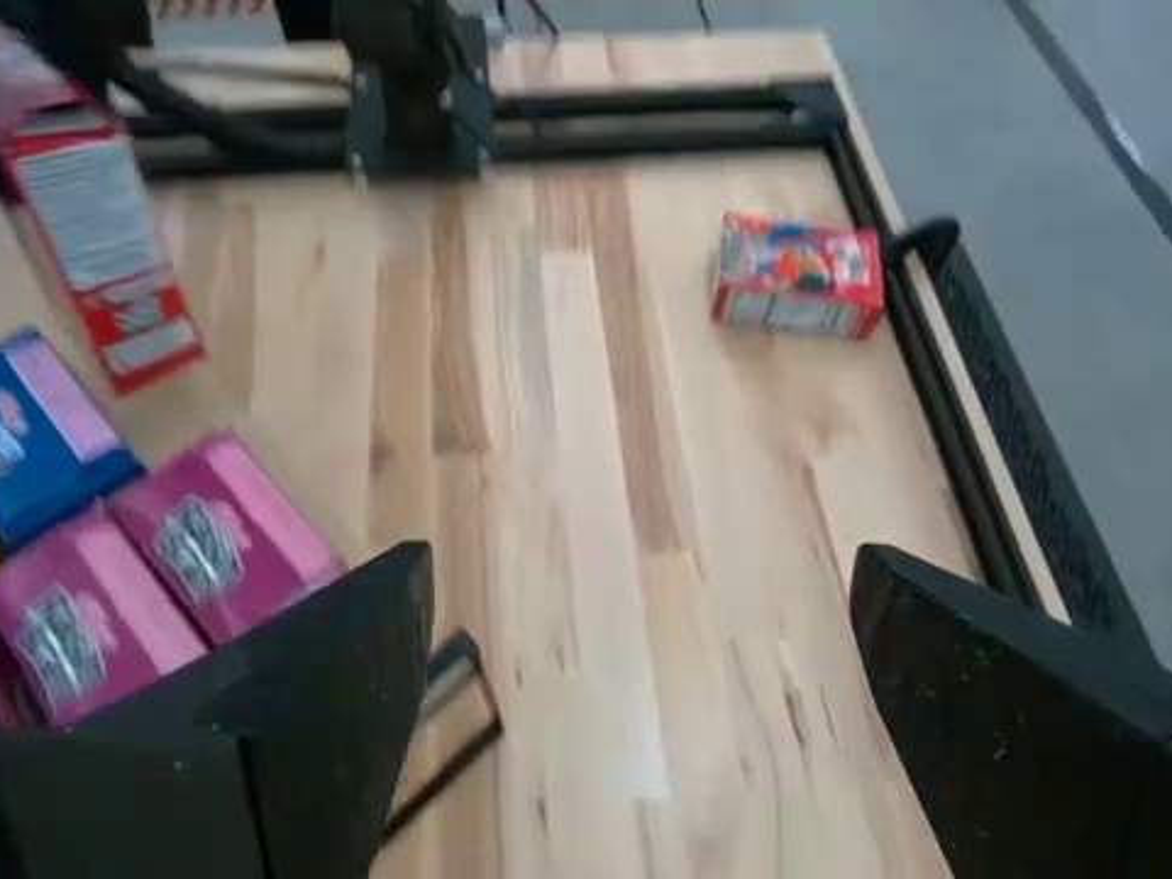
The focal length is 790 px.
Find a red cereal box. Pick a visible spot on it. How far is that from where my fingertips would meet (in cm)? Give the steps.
Where the fingertips would meet: pixel (652, 582), depth ≈ 10.9 cm
Red cereal box: pixel (799, 272), depth ≈ 59.7 cm
Ahead = object depth - fingertip depth = 59.7 - 10.9 = 48.8 cm
Right of the fingertips ≈ 15.8 cm
Down from the fingertips ≈ -15.0 cm
Straight-line distance = √(ahead² + right² + down²) = √(48.8² + 15.8² + (-15.0)²) = 53.4 cm
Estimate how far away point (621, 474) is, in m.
0.56
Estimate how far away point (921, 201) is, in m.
1.98
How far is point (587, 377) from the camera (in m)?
0.60
